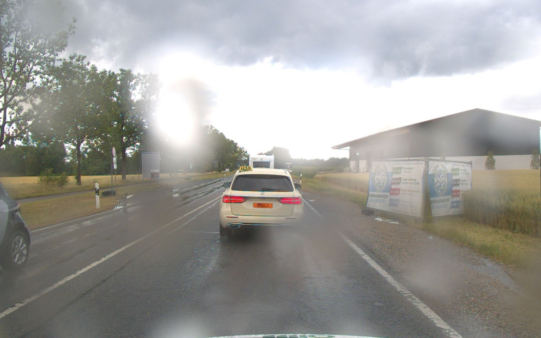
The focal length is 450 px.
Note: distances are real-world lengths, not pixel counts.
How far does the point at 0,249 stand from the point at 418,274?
6.05m

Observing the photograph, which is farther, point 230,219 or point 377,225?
point 377,225

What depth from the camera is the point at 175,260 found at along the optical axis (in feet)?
24.5

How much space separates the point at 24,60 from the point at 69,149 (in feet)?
73.2

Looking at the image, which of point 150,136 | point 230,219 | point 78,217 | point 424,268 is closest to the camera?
point 424,268

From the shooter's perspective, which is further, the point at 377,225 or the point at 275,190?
the point at 377,225

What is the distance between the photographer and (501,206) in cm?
1302

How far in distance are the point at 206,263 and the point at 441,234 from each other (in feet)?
20.2

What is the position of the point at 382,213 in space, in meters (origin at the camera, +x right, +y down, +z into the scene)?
(4.01, 1.70, 17.03)

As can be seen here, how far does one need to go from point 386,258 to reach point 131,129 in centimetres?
4817

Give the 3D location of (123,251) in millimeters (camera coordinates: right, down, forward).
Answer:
(-2791, 1498, 8373)

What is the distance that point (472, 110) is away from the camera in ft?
251

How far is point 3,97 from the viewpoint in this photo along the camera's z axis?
2813cm

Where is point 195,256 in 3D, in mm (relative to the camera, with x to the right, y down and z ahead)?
(-1383, 1492, 7919)

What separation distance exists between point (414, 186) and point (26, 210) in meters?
11.0

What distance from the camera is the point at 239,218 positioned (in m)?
8.87

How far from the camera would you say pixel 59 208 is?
789 inches

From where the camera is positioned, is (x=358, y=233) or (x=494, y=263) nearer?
(x=494, y=263)

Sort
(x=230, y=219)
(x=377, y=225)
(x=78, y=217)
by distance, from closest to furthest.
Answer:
(x=230, y=219) < (x=377, y=225) < (x=78, y=217)

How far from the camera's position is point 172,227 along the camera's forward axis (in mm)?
11609

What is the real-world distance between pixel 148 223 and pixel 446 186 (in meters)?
9.19

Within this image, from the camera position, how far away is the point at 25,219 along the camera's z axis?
7.13 m

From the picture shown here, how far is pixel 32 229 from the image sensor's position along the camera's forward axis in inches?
290
